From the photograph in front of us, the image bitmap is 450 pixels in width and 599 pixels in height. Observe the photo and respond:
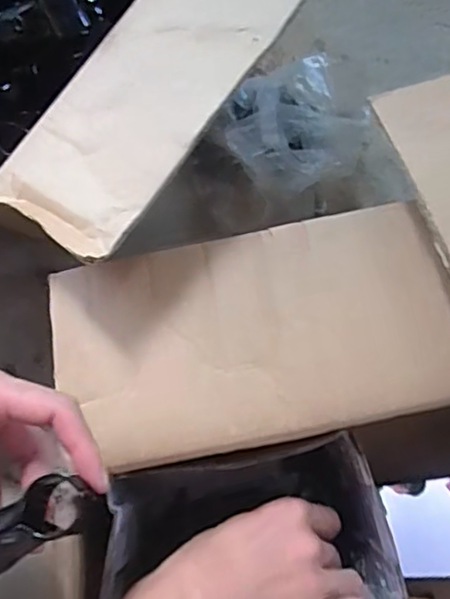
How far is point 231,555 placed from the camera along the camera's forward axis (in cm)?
37.7

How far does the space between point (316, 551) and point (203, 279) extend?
0.188m

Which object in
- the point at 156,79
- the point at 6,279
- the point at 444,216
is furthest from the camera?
the point at 6,279

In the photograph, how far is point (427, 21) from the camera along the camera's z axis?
561mm

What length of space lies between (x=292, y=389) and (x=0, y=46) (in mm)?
337

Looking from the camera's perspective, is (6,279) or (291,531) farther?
(6,279)

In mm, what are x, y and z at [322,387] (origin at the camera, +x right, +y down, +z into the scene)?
(62, 55, 378)

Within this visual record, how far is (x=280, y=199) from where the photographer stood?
484mm

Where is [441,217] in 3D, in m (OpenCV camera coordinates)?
(0.138, -0.053, 0.364)

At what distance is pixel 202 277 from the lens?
0.409 meters

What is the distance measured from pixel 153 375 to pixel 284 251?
0.120 metres

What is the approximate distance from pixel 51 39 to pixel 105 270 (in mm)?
184

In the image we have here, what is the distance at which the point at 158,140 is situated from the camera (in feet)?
1.222

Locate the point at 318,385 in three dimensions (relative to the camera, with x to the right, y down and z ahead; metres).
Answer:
(0.060, 0.054, 0.379)

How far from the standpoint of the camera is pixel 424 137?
0.380m

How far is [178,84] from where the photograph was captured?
0.392 metres

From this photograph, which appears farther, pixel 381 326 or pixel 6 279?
pixel 6 279

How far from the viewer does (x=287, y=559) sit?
37.5 cm

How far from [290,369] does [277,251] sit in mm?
81

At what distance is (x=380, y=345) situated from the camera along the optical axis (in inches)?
14.90

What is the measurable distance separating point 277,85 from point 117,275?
8.60 inches

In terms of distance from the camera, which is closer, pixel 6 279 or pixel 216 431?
pixel 216 431

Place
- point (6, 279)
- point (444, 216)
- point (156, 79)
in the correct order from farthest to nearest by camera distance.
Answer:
point (6, 279) > point (156, 79) > point (444, 216)
